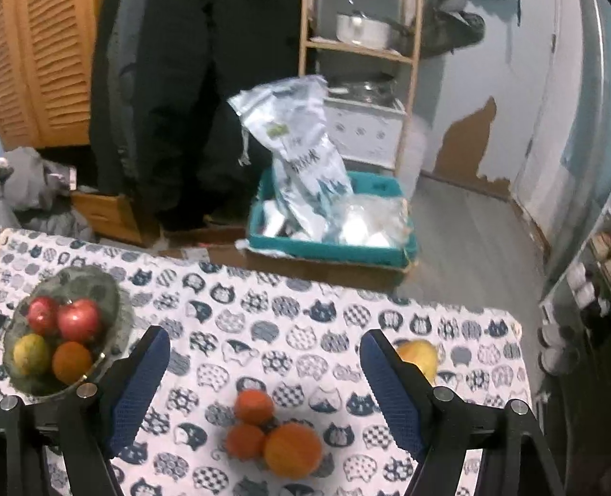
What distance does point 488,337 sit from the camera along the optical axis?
0.406m

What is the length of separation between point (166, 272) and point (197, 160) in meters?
0.362

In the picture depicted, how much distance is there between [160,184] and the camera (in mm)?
621

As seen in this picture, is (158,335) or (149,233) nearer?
(158,335)

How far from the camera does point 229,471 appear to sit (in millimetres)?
258

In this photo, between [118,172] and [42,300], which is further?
[118,172]

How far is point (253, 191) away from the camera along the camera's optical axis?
2.343 feet

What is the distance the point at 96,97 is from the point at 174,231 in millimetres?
499

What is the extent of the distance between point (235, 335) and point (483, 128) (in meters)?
1.656

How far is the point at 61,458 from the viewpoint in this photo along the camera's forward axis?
0.651ft

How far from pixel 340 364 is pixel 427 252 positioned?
2.966ft

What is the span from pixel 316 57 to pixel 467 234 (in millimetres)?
1022

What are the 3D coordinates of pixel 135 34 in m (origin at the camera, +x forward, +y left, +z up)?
(0.431, 0.339, 0.468)

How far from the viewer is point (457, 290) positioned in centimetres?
101.4

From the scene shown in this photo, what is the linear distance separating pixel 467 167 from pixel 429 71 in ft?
2.798

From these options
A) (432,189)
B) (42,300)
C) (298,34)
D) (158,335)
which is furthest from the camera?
(432,189)

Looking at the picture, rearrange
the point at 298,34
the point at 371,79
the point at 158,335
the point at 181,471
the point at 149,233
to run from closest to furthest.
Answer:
1. the point at 158,335
2. the point at 181,471
3. the point at 298,34
4. the point at 371,79
5. the point at 149,233

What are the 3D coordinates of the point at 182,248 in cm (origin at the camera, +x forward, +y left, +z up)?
(85.4, 37.5, 0.1)

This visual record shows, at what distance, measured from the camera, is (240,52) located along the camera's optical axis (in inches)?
20.46

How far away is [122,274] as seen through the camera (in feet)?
1.439

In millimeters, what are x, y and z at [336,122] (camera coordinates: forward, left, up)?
(713, -88, 322)

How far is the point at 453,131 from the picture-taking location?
1.400 m
